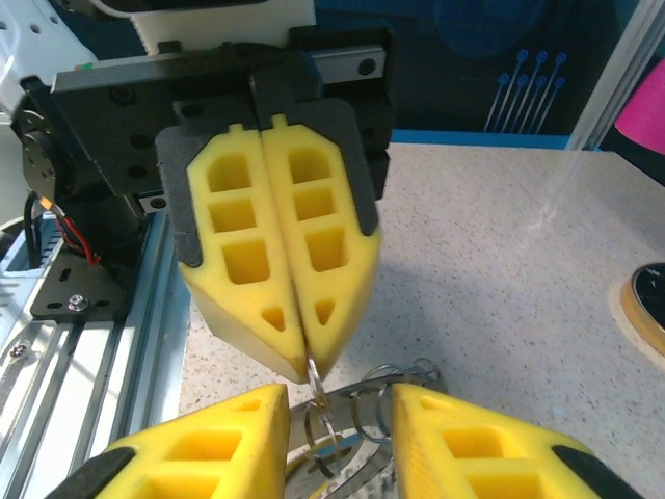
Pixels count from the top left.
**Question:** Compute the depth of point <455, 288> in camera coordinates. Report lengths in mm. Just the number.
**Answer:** 405

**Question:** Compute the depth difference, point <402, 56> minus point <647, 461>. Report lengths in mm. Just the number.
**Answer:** 346

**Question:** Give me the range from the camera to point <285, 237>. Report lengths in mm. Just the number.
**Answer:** 101

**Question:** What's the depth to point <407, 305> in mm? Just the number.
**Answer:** 379

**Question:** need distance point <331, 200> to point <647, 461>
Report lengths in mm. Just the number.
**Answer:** 332

